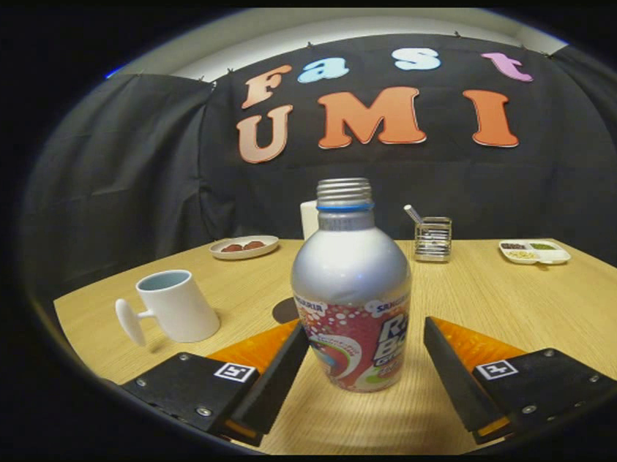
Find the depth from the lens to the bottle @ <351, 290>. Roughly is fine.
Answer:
112mm
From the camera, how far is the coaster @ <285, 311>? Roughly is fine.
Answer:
331mm
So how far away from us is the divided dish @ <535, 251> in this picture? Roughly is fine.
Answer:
354mm
